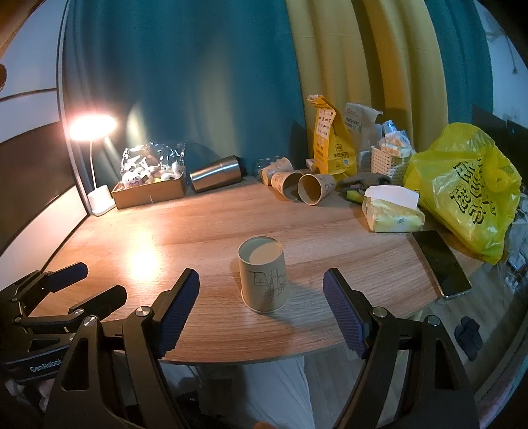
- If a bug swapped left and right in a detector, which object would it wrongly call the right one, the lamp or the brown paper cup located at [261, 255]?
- The lamp.
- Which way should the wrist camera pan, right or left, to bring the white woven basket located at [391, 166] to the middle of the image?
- Right.
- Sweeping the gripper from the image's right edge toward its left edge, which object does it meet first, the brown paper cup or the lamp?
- The brown paper cup.
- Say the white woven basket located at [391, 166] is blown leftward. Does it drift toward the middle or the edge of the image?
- The middle.
